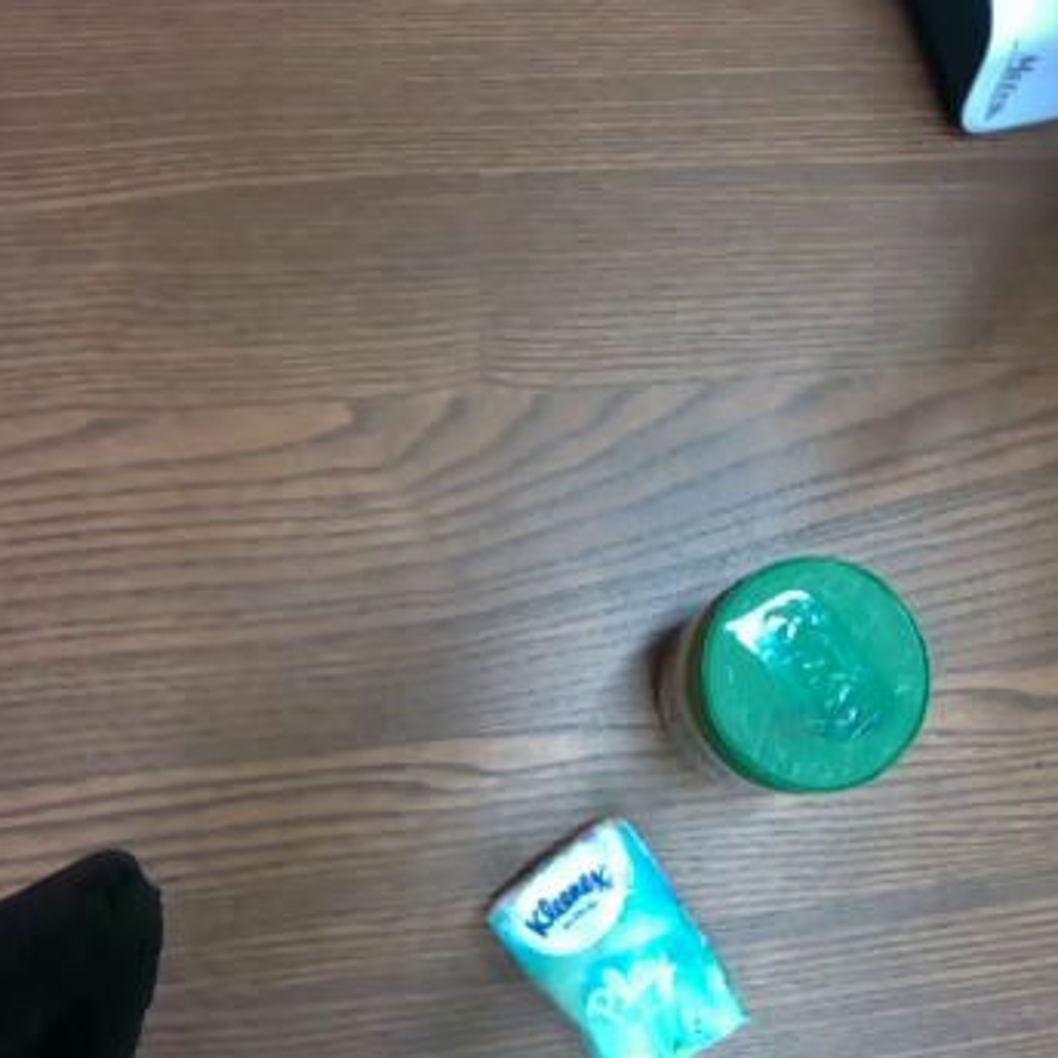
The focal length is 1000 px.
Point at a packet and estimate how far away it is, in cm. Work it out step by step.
Position in the image: (598, 933)
Edge pixels: (556, 1005), (688, 914)
Span in pixels = √((688 − 556)² + (1005 − 914)²) = 160 px
Real span ≈ 4.7 cm
Depth = focal length × real span ÷ span in pixels = 1000 × 4.7 ÷ 160 = 29.4 cm
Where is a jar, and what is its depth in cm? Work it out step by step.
Position in the image: (795, 665)
Edge pixels: (703, 613), (912, 743)
Span in pixels = √((912 − 703)² + (743 − 613)²) = 246 px
Real span ≈ 6.8 cm
Depth = focal length × real span ÷ span in pixels = 1000 × 6.8 ÷ 246 = 27.6 cm
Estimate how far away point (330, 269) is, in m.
0.36
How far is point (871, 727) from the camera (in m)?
0.27
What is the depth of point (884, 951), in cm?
34.6
